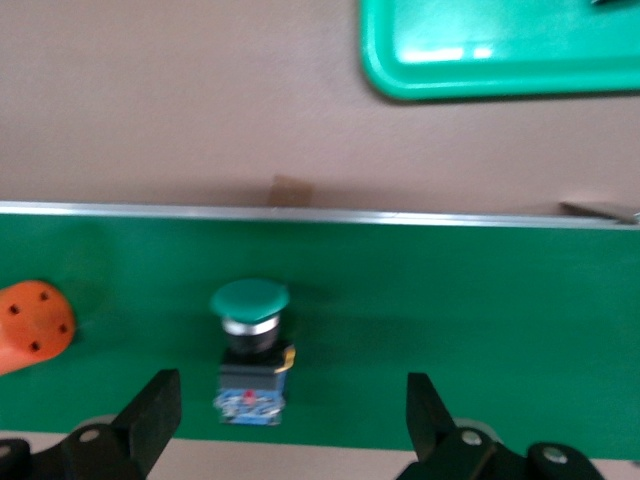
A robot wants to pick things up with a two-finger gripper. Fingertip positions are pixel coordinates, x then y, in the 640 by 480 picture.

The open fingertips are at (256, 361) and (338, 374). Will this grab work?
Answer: No

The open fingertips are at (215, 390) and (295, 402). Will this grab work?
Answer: Yes

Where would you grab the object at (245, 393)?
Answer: [[210, 351], [312, 346]]

